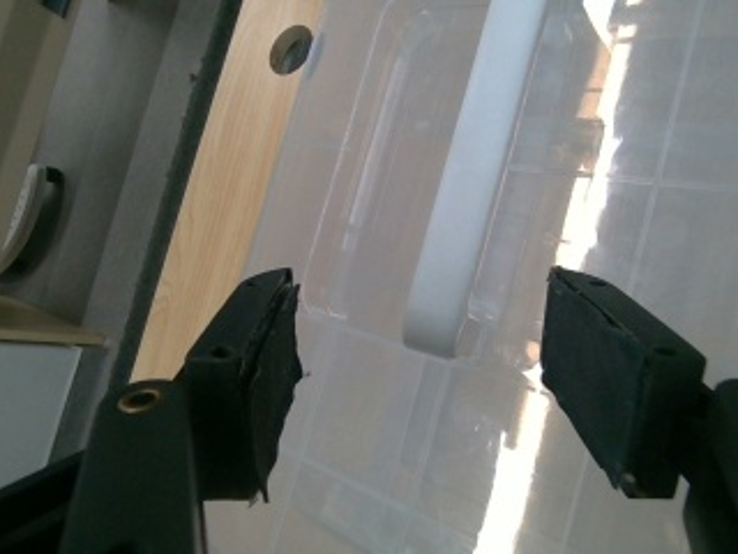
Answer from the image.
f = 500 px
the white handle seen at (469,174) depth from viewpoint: 0.3 ft
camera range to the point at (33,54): 3.9 ft
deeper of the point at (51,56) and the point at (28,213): the point at (28,213)
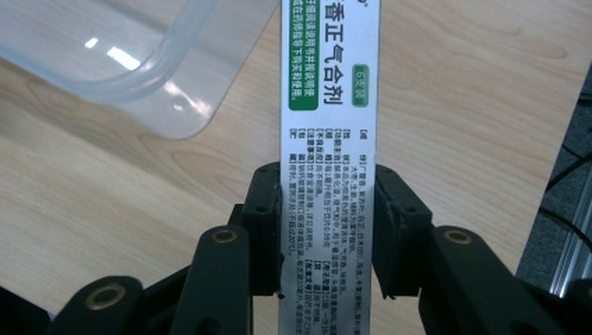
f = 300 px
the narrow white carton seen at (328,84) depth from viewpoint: 0.3 ft
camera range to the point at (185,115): 0.8 ft
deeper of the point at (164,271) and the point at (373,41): the point at (164,271)
